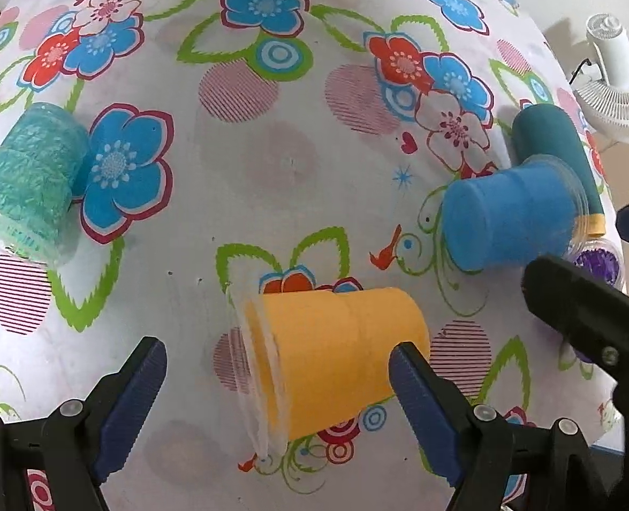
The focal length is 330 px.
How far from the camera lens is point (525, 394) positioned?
0.201m

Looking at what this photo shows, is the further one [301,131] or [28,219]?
[301,131]

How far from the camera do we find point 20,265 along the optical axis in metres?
0.149

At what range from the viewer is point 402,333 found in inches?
5.44

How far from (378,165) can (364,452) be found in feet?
0.589

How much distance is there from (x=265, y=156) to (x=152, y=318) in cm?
11.6

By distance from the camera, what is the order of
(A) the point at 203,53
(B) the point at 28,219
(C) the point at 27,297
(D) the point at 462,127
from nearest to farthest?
1. (B) the point at 28,219
2. (C) the point at 27,297
3. (A) the point at 203,53
4. (D) the point at 462,127

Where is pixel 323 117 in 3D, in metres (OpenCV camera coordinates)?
(0.007, -0.090, 0.203)

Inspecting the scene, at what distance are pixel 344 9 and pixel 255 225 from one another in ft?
0.701

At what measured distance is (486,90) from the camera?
0.794 feet

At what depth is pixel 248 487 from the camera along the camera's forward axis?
15.7cm

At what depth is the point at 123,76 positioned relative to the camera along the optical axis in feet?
0.600

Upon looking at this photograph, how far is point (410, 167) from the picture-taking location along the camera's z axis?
20.9 centimetres

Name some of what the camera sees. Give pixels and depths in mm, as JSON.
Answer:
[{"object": "orange cup", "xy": [334, 355], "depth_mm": 120}]

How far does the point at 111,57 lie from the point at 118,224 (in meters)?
0.142

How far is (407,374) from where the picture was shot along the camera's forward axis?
0.101 m

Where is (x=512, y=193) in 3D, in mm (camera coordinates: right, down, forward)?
(112, -33, 158)

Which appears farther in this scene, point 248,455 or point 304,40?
point 304,40
